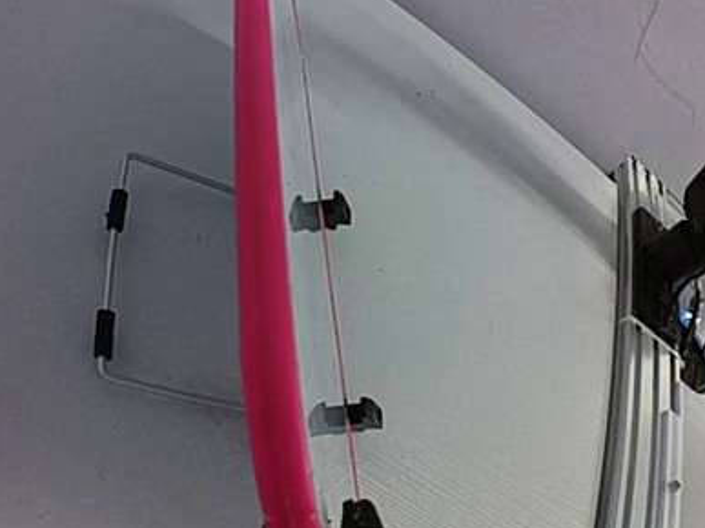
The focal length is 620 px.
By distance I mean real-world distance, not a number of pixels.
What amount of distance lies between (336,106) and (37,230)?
0.30 meters

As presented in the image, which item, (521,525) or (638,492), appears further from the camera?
(638,492)

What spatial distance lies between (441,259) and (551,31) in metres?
0.40

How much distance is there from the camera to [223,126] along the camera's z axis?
1.517 feet

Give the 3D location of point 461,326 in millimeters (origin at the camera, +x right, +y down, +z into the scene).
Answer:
(85, 50, 480)

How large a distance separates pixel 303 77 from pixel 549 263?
0.978ft

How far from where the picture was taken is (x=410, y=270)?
48.4 cm

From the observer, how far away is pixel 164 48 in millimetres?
475

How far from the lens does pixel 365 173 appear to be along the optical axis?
0.52 meters

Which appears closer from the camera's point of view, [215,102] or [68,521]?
[68,521]

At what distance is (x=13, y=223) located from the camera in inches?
12.98

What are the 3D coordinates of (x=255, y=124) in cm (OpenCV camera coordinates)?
(-1.3, -1.8, 7.8)

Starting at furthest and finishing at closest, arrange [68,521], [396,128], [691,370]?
[691,370] > [396,128] > [68,521]

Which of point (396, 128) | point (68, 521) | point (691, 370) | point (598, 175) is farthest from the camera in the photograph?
point (598, 175)

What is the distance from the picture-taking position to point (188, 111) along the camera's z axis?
45.1cm

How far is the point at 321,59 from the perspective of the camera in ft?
1.90

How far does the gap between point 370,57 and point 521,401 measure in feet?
1.24

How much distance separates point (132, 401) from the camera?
0.32 meters

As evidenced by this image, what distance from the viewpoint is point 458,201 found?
56.7 cm

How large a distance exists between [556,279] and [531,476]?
21.7 cm

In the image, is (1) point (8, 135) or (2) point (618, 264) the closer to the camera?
(1) point (8, 135)

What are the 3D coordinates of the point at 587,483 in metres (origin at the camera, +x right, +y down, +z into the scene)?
(0.190, 0.180, 0.460)

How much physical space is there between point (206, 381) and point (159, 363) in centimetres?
2.9
